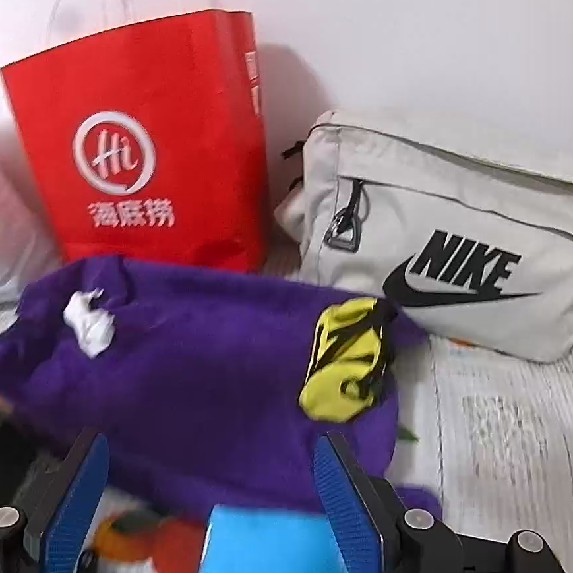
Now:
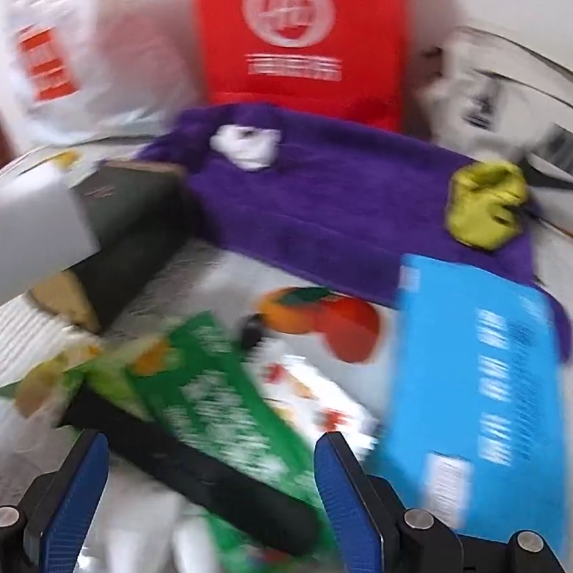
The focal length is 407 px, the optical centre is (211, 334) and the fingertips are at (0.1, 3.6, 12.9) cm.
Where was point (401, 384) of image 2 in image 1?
out of view
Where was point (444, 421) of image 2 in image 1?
out of view
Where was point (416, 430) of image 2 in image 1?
out of view
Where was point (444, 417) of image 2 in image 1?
out of view
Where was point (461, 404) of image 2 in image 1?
out of view
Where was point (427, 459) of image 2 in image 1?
out of view
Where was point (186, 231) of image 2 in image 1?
[33, 446]
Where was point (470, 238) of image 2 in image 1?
[320, 413]
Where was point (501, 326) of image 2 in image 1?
out of view
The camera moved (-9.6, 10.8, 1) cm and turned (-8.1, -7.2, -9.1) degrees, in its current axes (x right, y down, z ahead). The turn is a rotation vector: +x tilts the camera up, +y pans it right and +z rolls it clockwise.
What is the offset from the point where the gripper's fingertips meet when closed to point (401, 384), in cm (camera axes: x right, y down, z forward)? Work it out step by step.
Same point in image 1: out of view, so can't triangulate
Depth ≈ 15.5 cm
Right of the camera ≈ 7.9 cm
Down from the camera ≈ 2.1 cm
From the fingertips = (right, down, depth) − fingertips = (7.9, 2.1, 15.5) − (0.1, 3.6, 12.9) = (7.8, -1.5, 2.6) cm
Would closing now pinch that exact spot? no
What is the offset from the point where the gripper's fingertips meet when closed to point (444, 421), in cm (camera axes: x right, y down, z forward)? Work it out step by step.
Same point in image 1: out of view, so can't triangulate
Depth ≈ 13.5 cm
Right of the camera ≈ 8.9 cm
Down from the camera ≈ 3.3 cm
From the fingertips = (right, down, depth) − fingertips = (8.9, 3.3, 13.5) − (0.1, 3.6, 12.9) = (8.8, -0.3, 0.6) cm
Would closing now pinch that exact spot? no
